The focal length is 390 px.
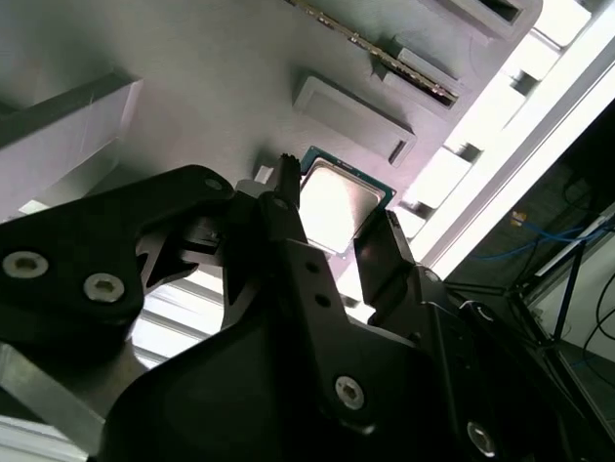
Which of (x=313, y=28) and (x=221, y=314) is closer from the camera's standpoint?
(x=313, y=28)

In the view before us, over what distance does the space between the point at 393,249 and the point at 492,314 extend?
37 millimetres

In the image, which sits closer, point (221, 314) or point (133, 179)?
point (133, 179)

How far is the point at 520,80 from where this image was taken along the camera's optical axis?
0.594ft

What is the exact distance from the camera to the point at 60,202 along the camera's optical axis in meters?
0.21

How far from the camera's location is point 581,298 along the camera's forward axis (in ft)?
3.88

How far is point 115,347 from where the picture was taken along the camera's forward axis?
65 mm

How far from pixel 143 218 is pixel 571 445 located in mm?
102

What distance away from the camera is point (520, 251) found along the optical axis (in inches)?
49.03

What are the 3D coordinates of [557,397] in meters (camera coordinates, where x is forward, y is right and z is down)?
(0.091, 0.059, 0.039)

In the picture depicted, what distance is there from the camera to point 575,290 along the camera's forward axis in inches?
45.89

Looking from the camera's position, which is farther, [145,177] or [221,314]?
[221,314]

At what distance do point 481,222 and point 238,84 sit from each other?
0.15 metres

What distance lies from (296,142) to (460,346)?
13.1 cm

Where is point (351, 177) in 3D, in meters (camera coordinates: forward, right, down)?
(0.142, 0.016, -0.020)

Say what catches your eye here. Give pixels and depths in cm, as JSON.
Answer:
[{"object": "cpu", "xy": [339, 203], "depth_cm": 14.7}]

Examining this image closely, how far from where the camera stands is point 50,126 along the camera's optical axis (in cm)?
12.3

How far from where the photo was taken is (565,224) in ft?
3.86
